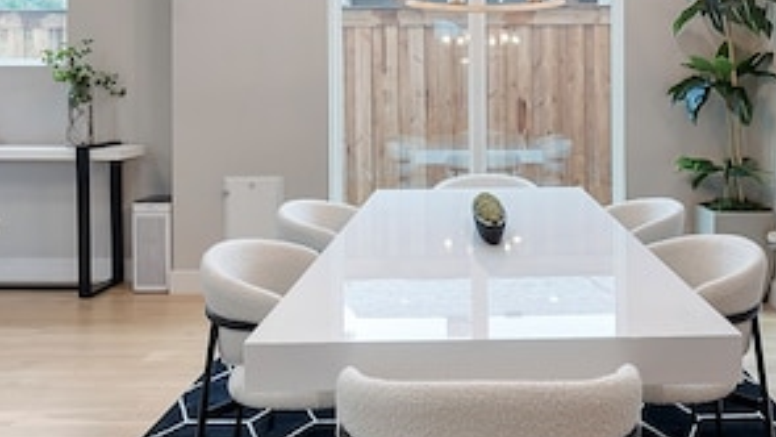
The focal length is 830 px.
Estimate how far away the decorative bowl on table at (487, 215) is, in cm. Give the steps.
Opposite edges: (484, 191), (495, 246)
Actual size: about 15.4 cm
Apparent size = sqrt((495 - 484)^2 + (246 - 191)^2) = 56 px
Distance from the camera = focal length * actual size / apparent size = 830 * 15.4 / 56 = 228.2 cm
